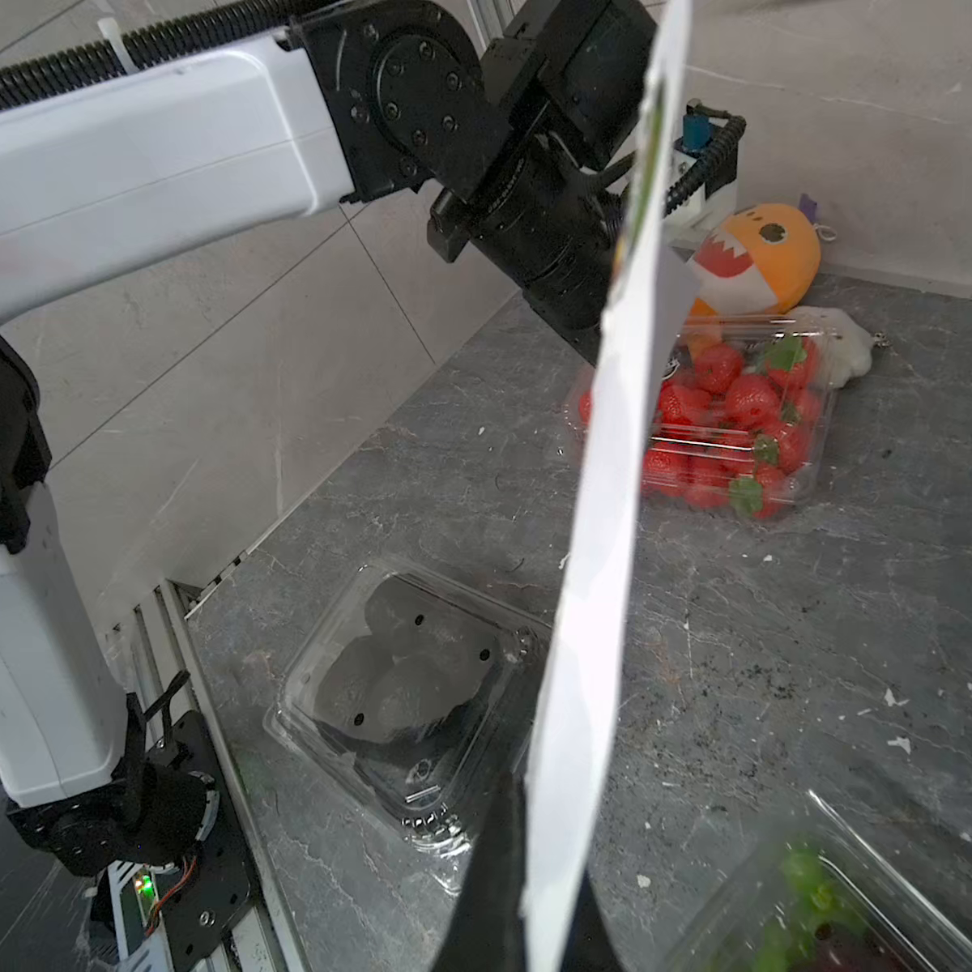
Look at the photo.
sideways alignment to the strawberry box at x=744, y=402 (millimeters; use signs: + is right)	160
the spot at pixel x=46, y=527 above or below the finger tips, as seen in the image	above
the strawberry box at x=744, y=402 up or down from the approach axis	down
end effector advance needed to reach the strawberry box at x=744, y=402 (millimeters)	347
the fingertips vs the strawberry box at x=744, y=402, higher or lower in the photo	lower
